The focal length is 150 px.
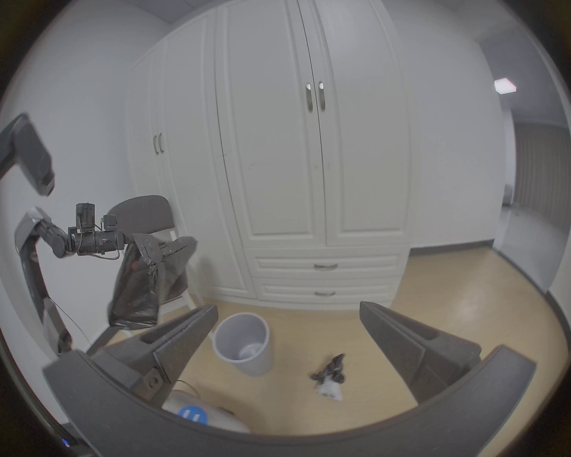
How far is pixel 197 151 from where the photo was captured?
1.957 ft

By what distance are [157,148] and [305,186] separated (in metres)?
0.811

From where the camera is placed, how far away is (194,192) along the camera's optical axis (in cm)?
68.0

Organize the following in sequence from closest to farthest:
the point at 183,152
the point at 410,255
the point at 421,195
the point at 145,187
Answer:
the point at 183,152 < the point at 145,187 < the point at 421,195 < the point at 410,255

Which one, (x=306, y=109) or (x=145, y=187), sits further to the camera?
(x=145, y=187)

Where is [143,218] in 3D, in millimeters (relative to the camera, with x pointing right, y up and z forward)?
(-741, 56, 629)

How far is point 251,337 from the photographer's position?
64.8 centimetres

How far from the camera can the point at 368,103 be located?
41.4cm

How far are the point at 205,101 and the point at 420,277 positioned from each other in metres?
1.694

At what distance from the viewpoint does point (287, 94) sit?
1.492 ft

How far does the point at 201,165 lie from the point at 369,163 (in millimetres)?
706

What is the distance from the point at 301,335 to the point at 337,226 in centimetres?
58.7

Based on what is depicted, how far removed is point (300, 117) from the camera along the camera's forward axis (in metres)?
0.484

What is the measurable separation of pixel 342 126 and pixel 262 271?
0.744 m

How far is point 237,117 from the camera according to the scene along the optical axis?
1.692 feet

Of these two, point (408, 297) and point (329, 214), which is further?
point (408, 297)

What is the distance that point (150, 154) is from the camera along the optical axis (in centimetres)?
64.1

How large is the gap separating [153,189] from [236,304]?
2.953 ft

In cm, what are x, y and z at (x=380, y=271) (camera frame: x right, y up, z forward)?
(46.2, -20.5, 65.6)

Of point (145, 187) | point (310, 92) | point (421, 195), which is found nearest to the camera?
point (310, 92)

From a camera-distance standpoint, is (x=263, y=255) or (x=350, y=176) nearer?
(x=350, y=176)

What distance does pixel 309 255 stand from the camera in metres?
0.694

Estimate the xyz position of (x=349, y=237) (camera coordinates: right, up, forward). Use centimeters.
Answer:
(27.7, -3.8, 62.6)
